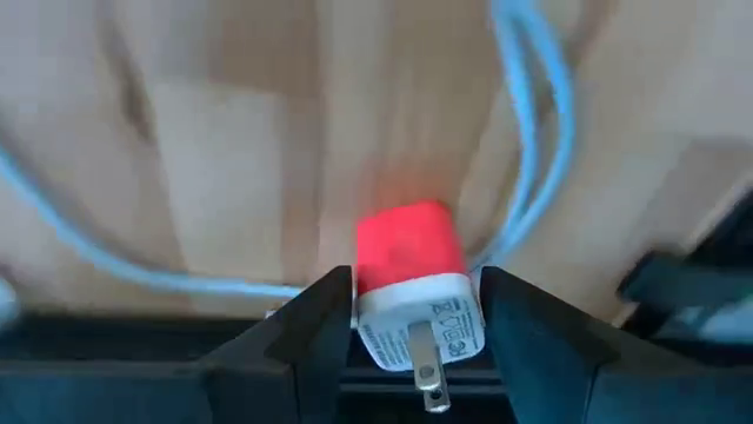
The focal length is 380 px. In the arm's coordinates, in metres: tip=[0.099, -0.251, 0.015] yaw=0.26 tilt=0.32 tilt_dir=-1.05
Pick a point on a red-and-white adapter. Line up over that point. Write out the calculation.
Red-and-white adapter: pixel (405, 254)
Where the gripper would land: (414, 281)
Error right in the picture ≈ -0.002 m
Error up in the picture ≈ 0.010 m
Picture right, in the arm's axes = (cos(yaw), sin(yaw)) = (cos(0.26), sin(0.26)) = (0.966, 0.257)
Picture up, in the arm's axes = (-sin(yaw), cos(yaw)) = (-0.257, 0.966)
Move = error right × picture right + error up × picture up = -0.002 × (0.966, 0.257) + 0.010 × (-0.257, 0.966) = (-0.005, 0.009) m
New position = tip + move = (0.099, -0.251) + (-0.005, 0.009) = (0.094, -0.242) m
Length of the move = √((-0.005)² + 0.009²) = 0.010 m
Already lined up (within 0.02 m)? 0.010 < 0.02, so yes
